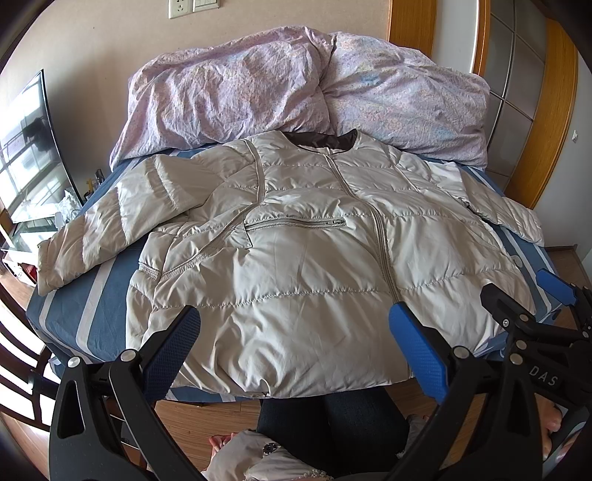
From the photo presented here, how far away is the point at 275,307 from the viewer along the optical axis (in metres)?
0.192

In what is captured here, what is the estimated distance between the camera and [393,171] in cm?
41.9

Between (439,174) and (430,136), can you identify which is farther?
(430,136)

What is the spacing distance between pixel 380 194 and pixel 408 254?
0.354 ft

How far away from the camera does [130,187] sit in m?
0.312

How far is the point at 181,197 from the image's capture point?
0.982ft

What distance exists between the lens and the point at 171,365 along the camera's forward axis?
2.88 inches

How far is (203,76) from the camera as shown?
1.412 ft

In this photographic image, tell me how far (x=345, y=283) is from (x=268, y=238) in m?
0.092

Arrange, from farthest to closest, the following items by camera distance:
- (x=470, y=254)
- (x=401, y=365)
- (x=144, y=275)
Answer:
(x=470, y=254) > (x=144, y=275) > (x=401, y=365)

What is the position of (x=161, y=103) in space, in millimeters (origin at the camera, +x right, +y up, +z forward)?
(-347, 353, 437)

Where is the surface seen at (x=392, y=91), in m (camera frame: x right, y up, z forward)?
(0.257, 0.395, 0.474)

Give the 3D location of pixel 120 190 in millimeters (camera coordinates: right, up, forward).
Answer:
(-323, 91, 321)

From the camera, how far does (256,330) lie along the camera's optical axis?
17.9cm

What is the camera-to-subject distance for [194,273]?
0.213 metres

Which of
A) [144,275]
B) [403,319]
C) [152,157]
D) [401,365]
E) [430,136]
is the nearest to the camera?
[403,319]

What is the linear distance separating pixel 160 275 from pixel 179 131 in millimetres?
418

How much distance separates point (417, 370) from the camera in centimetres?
7.2

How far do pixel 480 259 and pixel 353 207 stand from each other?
203mm

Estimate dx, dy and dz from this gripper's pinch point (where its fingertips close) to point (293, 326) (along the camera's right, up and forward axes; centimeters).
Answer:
(-0.2, -3.5, 4.5)

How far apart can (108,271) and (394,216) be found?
16.32 inches

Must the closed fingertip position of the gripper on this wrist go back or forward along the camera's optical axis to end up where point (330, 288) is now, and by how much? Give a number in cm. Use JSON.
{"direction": "forward", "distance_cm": 7.7}

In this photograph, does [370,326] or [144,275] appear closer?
[370,326]

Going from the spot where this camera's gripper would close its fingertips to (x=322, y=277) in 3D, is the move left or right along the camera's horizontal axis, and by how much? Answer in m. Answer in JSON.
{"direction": "right", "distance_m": 0.025}

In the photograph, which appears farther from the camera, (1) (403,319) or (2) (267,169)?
(2) (267,169)

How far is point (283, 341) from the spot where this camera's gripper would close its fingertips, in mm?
58

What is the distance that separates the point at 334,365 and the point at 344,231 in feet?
0.485
